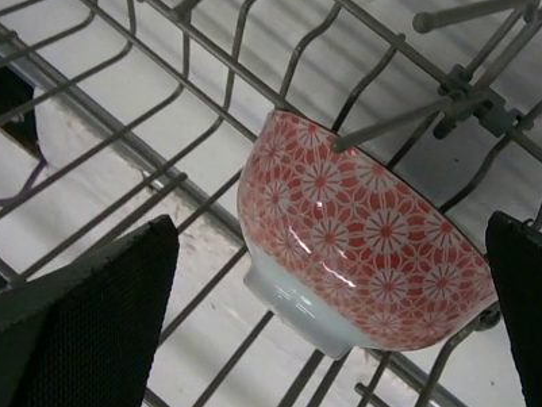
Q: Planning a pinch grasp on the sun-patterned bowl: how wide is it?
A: approx. 9.4cm
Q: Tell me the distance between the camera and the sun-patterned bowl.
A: approx. 16.9cm
